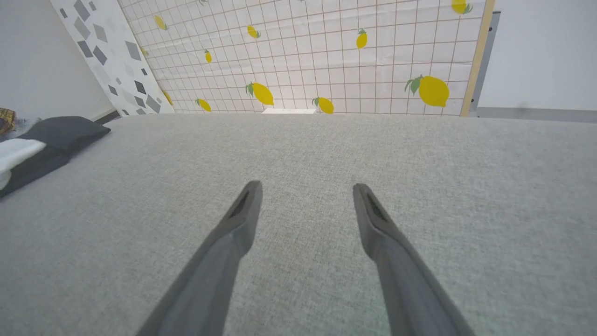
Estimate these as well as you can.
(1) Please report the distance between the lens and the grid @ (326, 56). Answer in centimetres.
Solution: about 71.8cm
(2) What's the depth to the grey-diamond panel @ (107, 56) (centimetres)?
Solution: about 112.1cm
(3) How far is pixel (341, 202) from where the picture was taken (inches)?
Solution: about 6.3in
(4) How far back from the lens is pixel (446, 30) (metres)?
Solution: about 0.559m
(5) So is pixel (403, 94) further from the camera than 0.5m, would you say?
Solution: yes
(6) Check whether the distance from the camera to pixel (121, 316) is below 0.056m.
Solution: no
